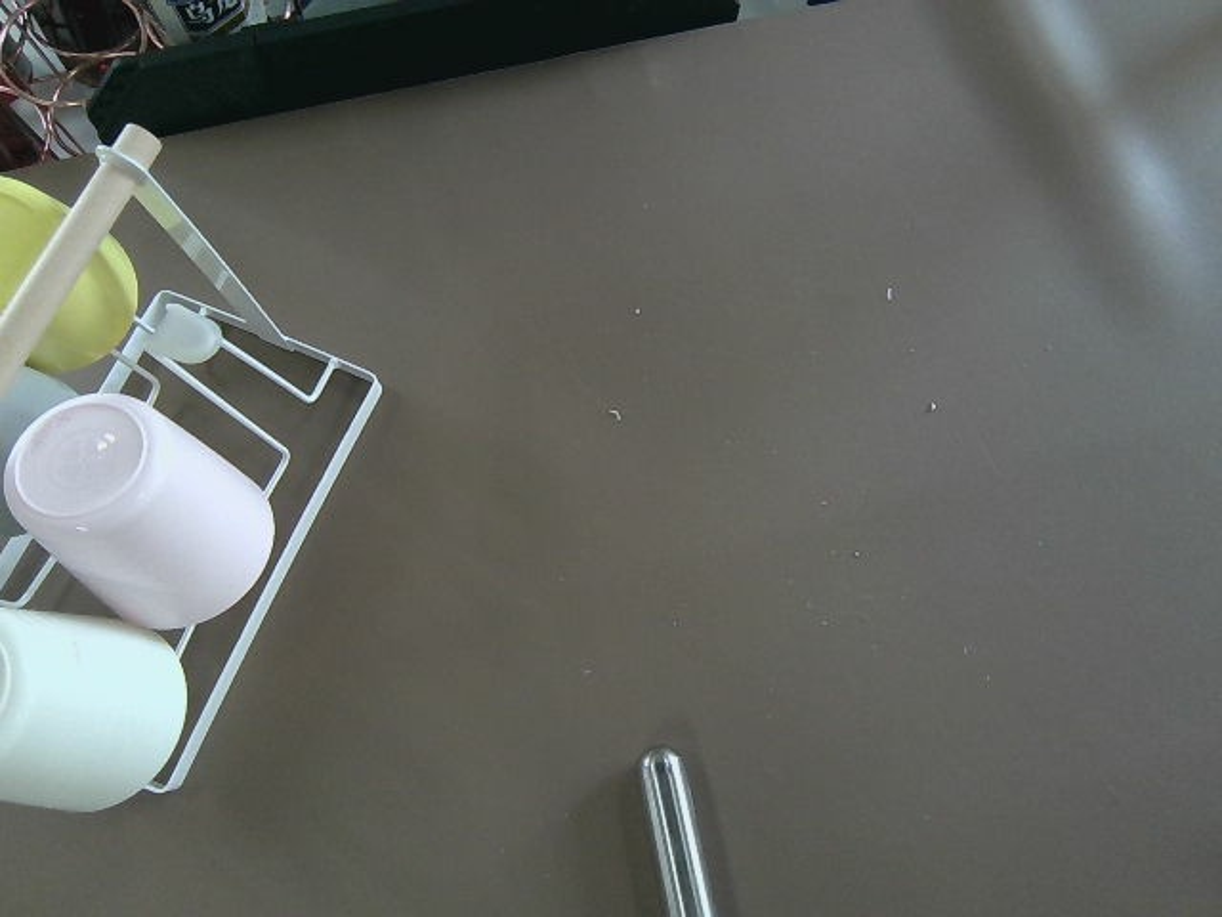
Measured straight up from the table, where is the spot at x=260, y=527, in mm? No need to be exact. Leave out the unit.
95
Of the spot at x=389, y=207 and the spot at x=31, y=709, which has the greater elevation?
spot at x=31, y=709
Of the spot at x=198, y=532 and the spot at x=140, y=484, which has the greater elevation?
spot at x=140, y=484
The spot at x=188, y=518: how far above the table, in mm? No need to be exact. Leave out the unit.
139
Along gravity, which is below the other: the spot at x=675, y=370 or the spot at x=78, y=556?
spot at x=675, y=370
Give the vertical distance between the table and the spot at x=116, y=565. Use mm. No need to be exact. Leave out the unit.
139
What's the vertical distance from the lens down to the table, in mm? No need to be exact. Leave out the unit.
466
